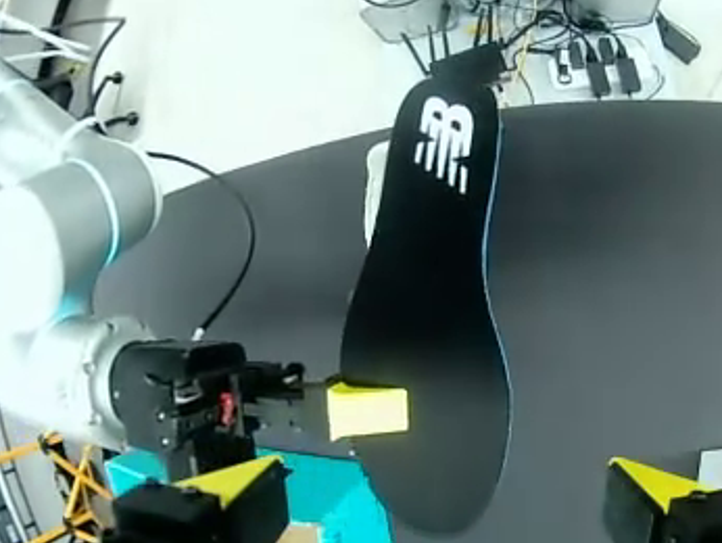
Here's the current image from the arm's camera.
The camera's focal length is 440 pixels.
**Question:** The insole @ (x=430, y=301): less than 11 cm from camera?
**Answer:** No

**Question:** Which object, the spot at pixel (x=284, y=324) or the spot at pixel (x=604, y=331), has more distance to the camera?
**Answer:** The spot at pixel (x=284, y=324)

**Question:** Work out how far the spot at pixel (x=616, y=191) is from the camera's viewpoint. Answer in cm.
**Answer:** 39.4 cm

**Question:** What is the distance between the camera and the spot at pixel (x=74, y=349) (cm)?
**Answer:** 25.2 cm

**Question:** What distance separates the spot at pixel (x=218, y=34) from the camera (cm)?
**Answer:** 167.7 cm

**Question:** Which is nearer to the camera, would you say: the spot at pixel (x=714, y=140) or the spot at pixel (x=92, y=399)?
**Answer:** The spot at pixel (x=92, y=399)

